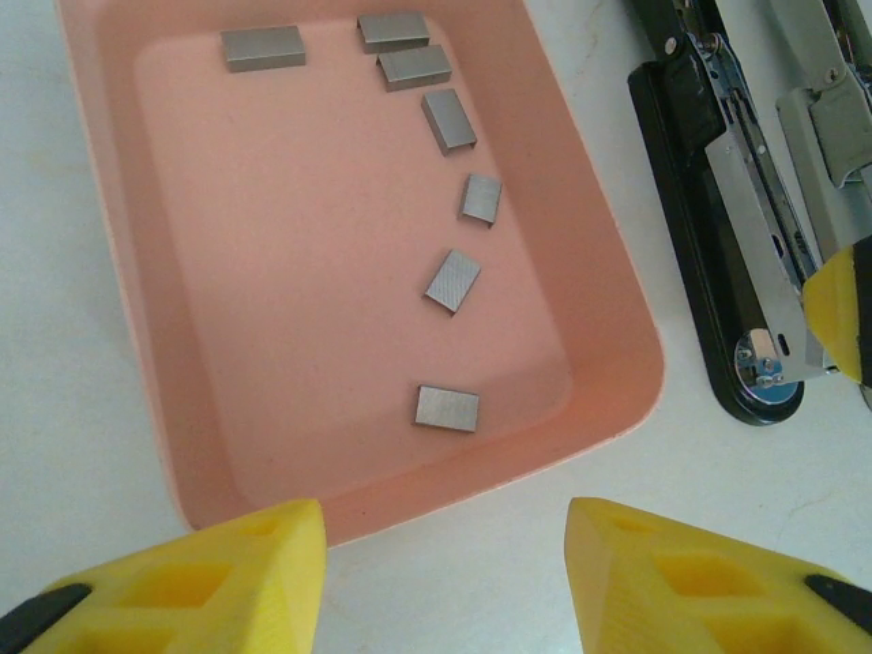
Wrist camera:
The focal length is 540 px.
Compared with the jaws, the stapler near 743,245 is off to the right.
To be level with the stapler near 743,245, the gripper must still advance 11.7 centimeters.
